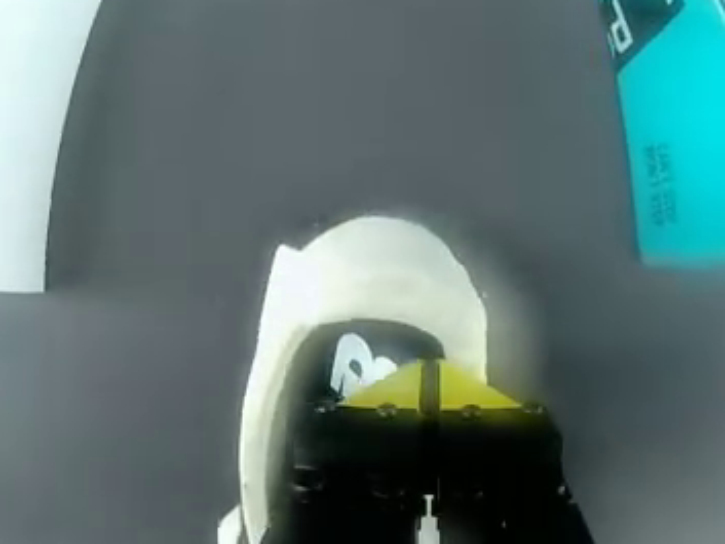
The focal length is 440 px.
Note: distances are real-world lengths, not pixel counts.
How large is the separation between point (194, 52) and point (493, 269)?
200mm

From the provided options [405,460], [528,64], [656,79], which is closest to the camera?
[405,460]

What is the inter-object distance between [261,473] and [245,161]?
0.474 feet

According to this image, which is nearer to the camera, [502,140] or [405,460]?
[405,460]

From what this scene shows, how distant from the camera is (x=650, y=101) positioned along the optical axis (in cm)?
19.2

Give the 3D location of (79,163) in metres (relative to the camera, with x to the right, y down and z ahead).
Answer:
(-0.159, -0.051, 0.197)

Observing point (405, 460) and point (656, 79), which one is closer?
point (405, 460)

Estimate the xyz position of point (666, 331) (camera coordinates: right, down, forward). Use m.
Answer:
(0.190, 0.046, 0.227)

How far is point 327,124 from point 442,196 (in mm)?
69

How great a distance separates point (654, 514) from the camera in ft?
0.74

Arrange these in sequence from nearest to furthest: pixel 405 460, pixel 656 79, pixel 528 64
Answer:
pixel 405 460, pixel 656 79, pixel 528 64

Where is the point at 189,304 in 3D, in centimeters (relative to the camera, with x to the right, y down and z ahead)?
(-8.6, 1.8, 20.3)

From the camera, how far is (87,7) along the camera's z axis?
0.18 meters

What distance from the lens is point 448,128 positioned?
0.21 meters

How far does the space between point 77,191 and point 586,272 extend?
0.29 metres

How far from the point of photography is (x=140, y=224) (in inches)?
7.92

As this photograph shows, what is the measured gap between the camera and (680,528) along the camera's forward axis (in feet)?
0.76

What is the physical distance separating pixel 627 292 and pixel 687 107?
114 millimetres

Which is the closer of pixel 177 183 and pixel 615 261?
pixel 177 183

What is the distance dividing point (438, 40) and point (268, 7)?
10.0 cm

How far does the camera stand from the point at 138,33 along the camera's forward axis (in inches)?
7.87

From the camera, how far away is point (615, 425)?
0.732 ft

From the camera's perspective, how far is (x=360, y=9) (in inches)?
8.30
